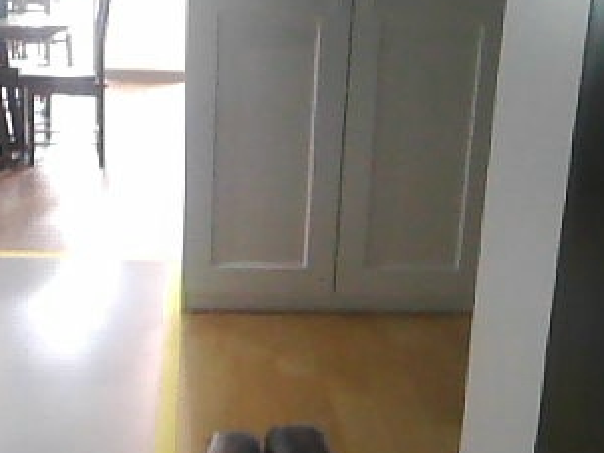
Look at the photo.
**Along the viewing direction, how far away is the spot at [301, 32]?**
Around 8.2 ft.

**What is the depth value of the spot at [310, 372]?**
Around 7.7 ft.

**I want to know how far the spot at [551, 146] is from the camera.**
Around 4.3 ft.

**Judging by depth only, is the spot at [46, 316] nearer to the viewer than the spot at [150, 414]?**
No.

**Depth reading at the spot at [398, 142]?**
Around 8.5 ft.

